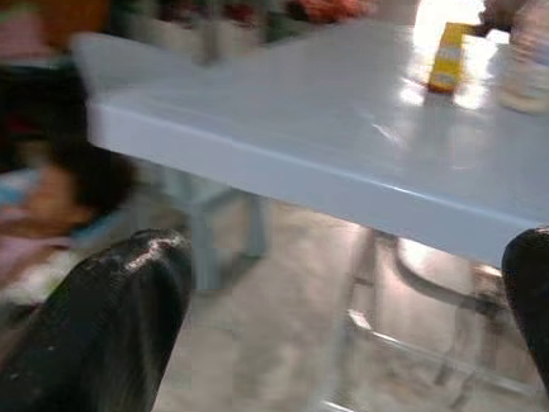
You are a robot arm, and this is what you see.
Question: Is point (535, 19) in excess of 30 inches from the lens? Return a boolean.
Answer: false

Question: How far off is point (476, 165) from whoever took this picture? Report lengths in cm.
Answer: 45.0 centimeters

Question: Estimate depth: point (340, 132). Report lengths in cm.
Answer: 49.4 centimeters

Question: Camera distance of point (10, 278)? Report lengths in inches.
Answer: 37.9 inches

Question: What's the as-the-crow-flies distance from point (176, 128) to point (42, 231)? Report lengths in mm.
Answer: 687 millimeters

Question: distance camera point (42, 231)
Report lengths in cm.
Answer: 104.9 centimeters

